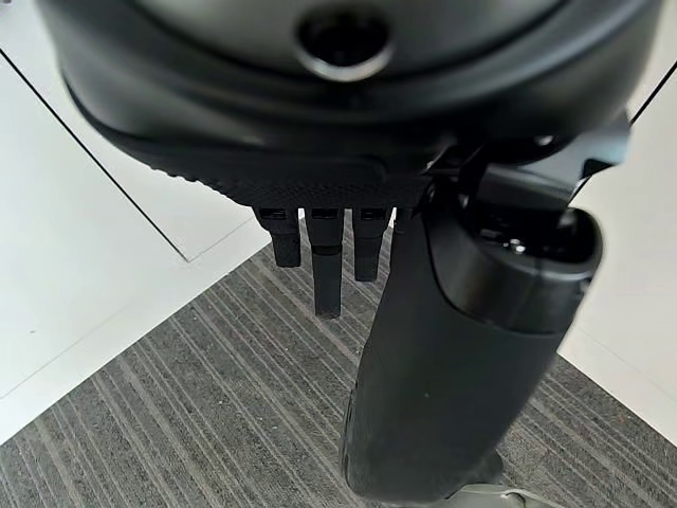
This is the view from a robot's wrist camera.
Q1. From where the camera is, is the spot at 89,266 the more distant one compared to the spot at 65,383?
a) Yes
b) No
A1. b) No

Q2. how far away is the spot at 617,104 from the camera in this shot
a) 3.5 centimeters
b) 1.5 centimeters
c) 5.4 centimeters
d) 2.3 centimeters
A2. c) 5.4 centimeters

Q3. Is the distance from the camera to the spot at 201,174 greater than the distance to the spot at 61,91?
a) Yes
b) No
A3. b) No

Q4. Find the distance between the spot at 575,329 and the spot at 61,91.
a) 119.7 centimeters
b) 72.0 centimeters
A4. b) 72.0 centimeters

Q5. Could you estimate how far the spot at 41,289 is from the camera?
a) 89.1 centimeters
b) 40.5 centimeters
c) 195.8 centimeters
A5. b) 40.5 centimeters

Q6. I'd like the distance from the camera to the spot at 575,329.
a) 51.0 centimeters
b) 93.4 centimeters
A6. a) 51.0 centimeters

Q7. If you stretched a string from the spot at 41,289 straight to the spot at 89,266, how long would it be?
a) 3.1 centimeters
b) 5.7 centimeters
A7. b) 5.7 centimeters

